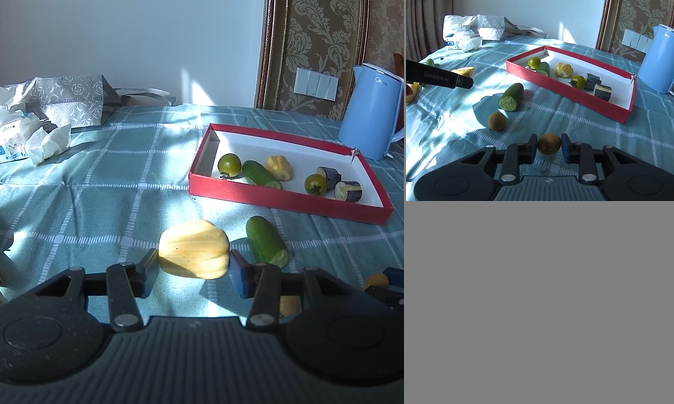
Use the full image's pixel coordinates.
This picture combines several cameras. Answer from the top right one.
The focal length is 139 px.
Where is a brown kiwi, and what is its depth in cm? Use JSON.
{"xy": [549, 143], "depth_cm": 13.1}
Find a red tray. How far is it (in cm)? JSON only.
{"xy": [568, 93], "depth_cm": 27.8}
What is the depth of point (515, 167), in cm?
6.5
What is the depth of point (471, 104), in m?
0.251
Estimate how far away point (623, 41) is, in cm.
58.5
